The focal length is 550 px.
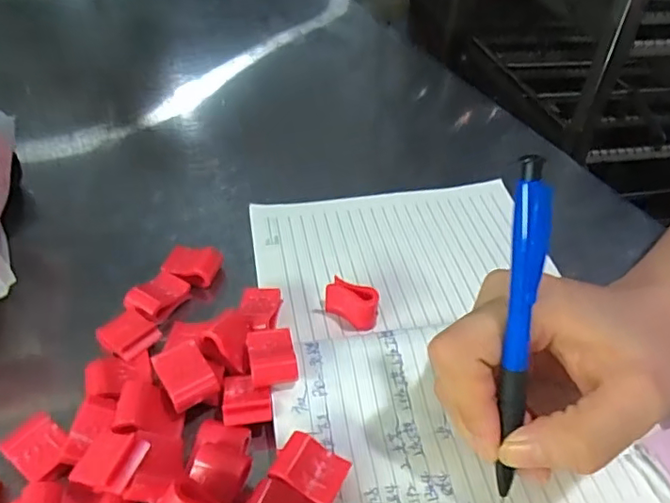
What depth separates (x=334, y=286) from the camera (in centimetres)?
27.7

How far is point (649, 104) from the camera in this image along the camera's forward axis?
725 mm

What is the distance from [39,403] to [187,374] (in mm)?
127

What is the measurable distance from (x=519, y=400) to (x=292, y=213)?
19.5 centimetres

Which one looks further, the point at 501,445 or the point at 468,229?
the point at 468,229

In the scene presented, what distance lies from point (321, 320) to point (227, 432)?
0.078m

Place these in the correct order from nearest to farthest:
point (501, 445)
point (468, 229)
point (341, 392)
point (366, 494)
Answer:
1. point (501, 445)
2. point (366, 494)
3. point (341, 392)
4. point (468, 229)

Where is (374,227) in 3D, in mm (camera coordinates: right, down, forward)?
(25, -15, 346)

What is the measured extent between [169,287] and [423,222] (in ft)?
0.520

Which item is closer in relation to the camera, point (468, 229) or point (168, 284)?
point (168, 284)

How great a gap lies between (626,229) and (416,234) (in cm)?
14.6

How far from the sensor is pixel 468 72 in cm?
80.7

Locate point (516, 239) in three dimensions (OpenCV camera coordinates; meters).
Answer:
(0.063, -0.004, 0.189)

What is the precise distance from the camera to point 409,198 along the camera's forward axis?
1.194 ft

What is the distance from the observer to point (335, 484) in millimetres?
213

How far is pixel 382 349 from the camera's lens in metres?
0.263

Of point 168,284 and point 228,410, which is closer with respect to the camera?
point 228,410

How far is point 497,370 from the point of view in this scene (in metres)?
0.199

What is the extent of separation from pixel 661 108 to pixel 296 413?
0.731 meters

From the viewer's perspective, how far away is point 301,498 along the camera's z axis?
0.679 ft

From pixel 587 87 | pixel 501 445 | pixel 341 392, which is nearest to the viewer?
pixel 501 445

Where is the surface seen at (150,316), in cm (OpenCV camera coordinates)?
(-9.1, 3.2, 27.9)

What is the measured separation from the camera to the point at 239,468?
0.213 metres
